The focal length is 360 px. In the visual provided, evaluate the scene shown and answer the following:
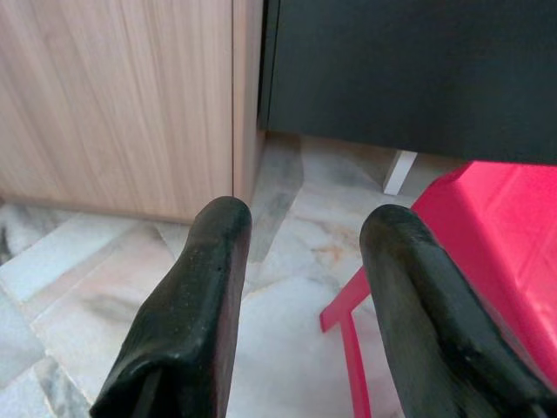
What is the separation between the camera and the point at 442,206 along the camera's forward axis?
361 mm

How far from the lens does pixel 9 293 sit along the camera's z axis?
26.36 inches

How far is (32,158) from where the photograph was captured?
63.3cm

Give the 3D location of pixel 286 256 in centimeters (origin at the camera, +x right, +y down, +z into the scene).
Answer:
(1.0, 11.1, 79.7)

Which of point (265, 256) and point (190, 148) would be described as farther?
point (265, 256)

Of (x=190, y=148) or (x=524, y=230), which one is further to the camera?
(x=190, y=148)

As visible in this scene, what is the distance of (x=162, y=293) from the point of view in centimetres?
6.2

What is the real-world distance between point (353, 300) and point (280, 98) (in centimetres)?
39.5

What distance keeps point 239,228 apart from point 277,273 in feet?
2.25

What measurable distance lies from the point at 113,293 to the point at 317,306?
407mm

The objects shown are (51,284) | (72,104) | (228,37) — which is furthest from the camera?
(51,284)

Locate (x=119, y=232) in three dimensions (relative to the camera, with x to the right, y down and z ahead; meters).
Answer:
(-0.366, 0.055, 0.790)

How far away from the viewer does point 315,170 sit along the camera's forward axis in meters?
1.01

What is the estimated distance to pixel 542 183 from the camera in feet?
1.19

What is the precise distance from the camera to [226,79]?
1.595 ft

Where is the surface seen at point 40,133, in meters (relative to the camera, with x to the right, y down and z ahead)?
(-0.407, -0.124, 0.588)

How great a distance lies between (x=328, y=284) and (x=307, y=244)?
111 mm

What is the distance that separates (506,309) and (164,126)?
0.50 metres

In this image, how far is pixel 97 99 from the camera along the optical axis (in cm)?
52.8

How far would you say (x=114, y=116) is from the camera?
21.59 inches

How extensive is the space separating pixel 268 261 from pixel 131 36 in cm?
50.2

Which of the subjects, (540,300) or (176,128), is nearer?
(540,300)

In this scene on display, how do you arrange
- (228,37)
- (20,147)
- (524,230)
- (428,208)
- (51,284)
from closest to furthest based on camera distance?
(524,230) < (428,208) < (228,37) < (20,147) < (51,284)
